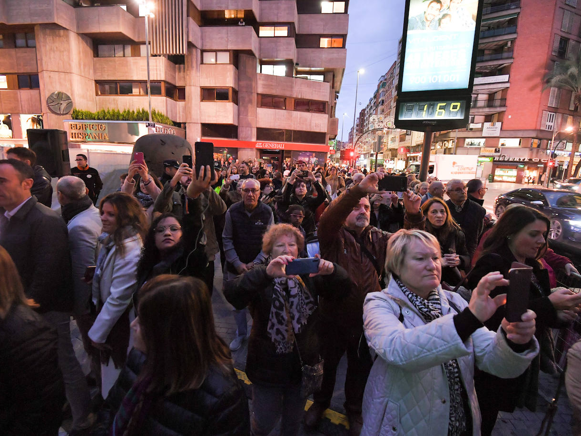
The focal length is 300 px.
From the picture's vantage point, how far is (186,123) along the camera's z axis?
2882 centimetres

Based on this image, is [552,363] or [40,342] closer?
[40,342]

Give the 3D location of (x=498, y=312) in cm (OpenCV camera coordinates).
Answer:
(148, 68, 217)

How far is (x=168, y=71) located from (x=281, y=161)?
43.5 feet

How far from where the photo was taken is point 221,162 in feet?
81.5

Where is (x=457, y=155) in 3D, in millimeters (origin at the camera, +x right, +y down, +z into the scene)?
(10060, -3731, 18278)

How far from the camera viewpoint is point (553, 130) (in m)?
39.3

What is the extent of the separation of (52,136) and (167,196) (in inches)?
218

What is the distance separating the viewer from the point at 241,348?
4033 mm

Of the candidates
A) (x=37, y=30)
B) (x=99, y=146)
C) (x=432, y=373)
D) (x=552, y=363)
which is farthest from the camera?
(x=37, y=30)

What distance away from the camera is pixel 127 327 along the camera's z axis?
252 cm

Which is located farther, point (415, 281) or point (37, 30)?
point (37, 30)

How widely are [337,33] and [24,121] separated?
1179 inches

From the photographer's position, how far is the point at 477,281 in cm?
241

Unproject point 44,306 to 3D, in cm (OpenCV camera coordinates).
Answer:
(-213, 77, 258)

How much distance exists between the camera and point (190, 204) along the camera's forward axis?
8.92ft

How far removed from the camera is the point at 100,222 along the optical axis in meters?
3.07

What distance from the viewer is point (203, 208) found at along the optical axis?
275 centimetres

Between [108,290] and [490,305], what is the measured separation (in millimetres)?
2659

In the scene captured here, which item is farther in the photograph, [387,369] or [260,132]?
[260,132]

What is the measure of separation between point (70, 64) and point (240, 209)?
94.5 ft

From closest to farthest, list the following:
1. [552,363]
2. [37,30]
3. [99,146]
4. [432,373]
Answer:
1. [432,373]
2. [552,363]
3. [99,146]
4. [37,30]

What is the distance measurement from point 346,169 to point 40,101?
2607cm
